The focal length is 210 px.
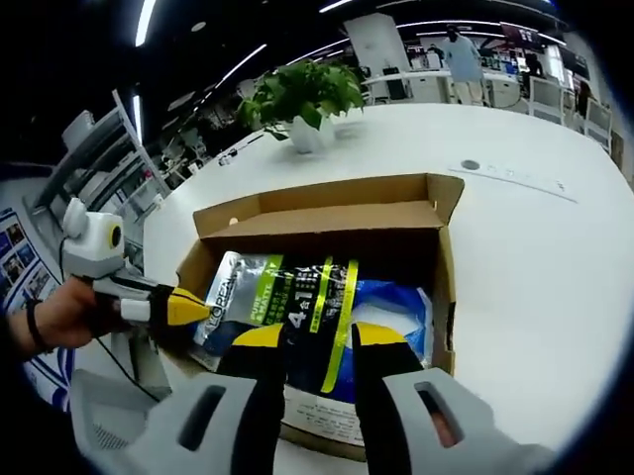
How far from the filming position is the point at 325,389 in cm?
11.2

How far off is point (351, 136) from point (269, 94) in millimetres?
284

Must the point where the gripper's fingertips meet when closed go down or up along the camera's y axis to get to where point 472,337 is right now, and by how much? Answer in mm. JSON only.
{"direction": "down", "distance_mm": 40}

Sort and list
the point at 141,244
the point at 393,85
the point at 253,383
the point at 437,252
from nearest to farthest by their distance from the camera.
the point at 253,383
the point at 437,252
the point at 141,244
the point at 393,85

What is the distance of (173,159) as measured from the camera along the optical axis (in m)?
4.15

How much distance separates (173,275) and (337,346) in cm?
42.9

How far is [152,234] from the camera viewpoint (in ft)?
2.39

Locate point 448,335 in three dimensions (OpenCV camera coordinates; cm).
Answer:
(7.5, 5.8, 9.2)

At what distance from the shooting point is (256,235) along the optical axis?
8.40 inches

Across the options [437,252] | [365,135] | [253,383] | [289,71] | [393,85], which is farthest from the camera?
[393,85]

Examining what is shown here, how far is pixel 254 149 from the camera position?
0.98 m

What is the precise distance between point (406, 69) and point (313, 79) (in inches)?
190.25

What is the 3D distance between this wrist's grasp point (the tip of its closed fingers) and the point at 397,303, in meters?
0.06

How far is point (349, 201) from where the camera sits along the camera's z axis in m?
0.31

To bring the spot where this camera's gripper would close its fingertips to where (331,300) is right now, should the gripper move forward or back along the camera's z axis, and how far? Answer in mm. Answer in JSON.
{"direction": "forward", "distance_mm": 36}

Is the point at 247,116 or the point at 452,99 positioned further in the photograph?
the point at 452,99

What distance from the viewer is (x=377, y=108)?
82.5cm

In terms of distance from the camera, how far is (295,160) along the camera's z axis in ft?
1.97

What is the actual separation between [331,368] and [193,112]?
6090 millimetres

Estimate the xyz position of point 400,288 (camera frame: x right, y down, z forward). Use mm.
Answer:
(66, 43, 153)

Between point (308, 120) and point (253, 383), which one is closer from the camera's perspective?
point (253, 383)

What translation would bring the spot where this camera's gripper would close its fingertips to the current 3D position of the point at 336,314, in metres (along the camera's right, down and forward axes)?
(0.003, 0.007, 0.027)

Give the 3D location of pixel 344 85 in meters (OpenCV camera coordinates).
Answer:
(0.069, -0.394, 0.449)

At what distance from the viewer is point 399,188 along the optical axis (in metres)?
0.27

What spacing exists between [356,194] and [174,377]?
1.295ft

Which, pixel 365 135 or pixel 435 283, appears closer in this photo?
pixel 435 283

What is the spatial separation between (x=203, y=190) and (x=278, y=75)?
1.961 ft
